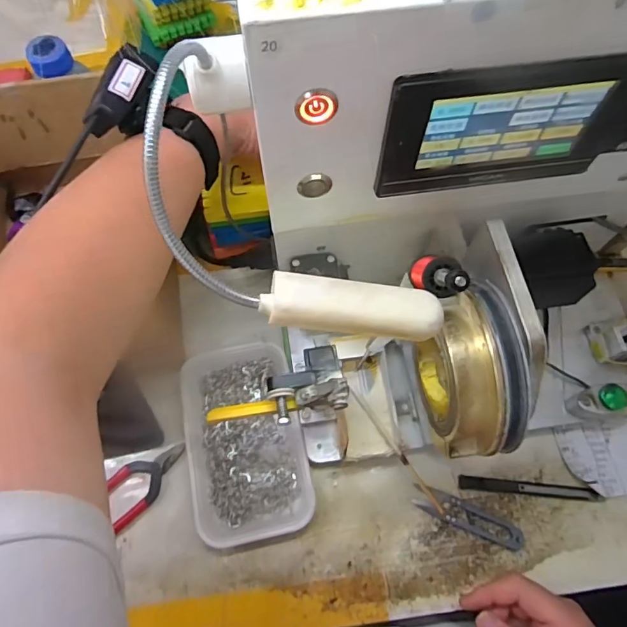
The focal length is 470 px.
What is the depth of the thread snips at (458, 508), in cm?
41.8
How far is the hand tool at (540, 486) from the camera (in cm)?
42.8
